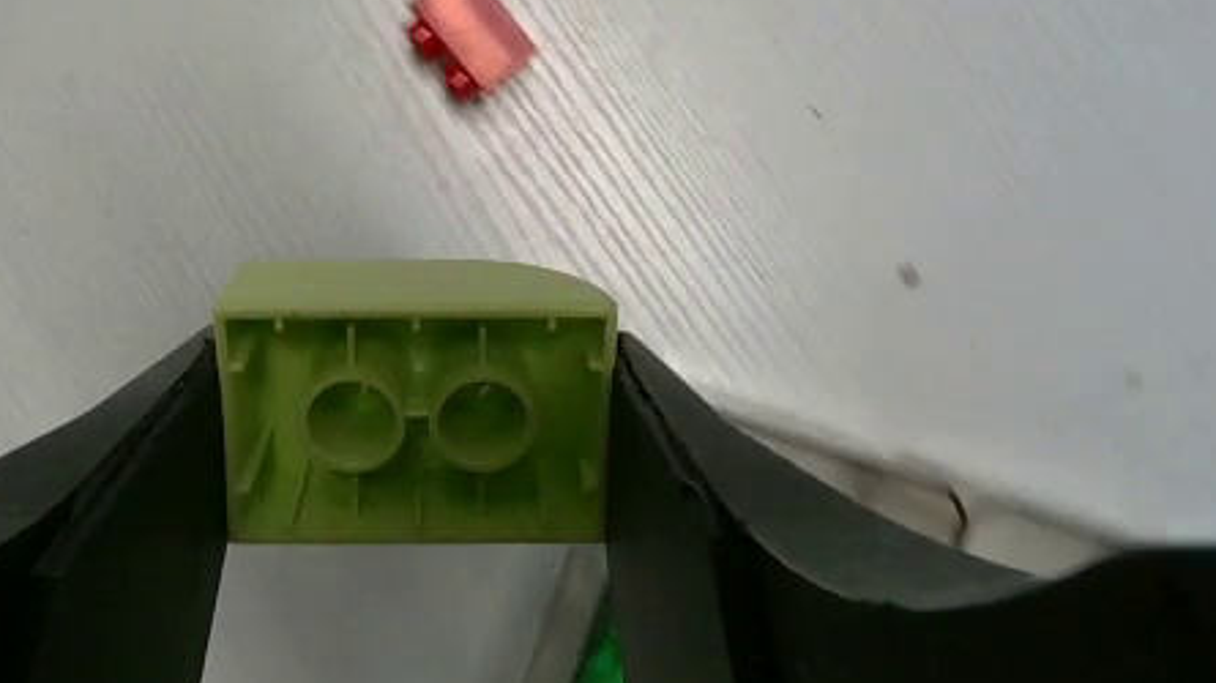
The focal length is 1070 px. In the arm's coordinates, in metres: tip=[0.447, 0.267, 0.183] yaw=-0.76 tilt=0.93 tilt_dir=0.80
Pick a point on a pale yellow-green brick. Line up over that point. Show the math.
Pale yellow-green brick: at (416, 433)
Spot straight below the gripper: (422, 353)
Error right in the image: about -0.001 m
Error up in the image: about -0.009 m
Image right, in the arm's axes = (cos(yaw), sin(yaw)) = (cos(-0.76), sin(-0.76)) = (0.725, -0.689)
Image up, in the arm's axes = (-sin(yaw), cos(yaw)) = (0.689, 0.725)
Move = error right * image right + error up * image up = -0.001 * (0.725, -0.689) + (-0.009) * (0.689, 0.725) = (-0.007, -0.006) m
New position = tip + move = (0.447, 0.267) + (-0.007, -0.006) = (0.440, 0.261) m
Distance to move = sqrt((-0.007)^2 + (-0.006)^2) = 0.009 m
Lined up already (within 0.02 m)? 0.009 < 0.02, so yes
